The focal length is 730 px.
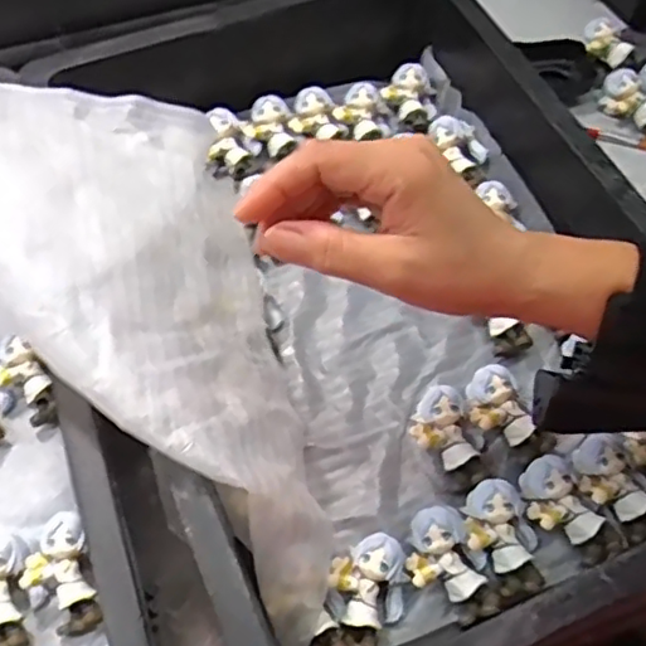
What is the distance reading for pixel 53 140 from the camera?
40.5 centimetres

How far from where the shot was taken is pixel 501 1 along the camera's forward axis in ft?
2.146

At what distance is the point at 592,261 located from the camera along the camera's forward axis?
0.334 metres

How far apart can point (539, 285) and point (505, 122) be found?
214 mm

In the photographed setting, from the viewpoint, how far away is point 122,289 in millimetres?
373

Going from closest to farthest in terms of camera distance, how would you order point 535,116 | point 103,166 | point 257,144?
point 103,166
point 535,116
point 257,144

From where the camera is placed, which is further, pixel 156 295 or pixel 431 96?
pixel 431 96

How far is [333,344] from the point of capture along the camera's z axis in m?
0.480

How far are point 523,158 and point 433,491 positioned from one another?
23.4 centimetres

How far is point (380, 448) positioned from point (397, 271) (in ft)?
0.520

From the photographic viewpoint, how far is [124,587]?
1.040ft

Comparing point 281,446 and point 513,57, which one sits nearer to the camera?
point 281,446

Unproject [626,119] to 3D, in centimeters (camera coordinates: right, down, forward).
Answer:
(22.5, -15.0, 54.6)

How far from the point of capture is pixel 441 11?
529mm

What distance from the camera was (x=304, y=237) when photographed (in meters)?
0.318

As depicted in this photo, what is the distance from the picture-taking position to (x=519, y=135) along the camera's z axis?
1.615ft

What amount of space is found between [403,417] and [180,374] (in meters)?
0.153

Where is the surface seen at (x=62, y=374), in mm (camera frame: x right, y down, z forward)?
(-120, 24, 338)

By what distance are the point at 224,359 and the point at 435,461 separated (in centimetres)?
14.0

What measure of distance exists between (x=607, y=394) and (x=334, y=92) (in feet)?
1.106

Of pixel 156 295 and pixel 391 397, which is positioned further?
pixel 391 397

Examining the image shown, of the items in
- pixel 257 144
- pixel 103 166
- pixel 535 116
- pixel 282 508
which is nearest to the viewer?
pixel 282 508

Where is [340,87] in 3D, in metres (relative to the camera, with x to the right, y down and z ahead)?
(0.014, -0.181, 0.576)
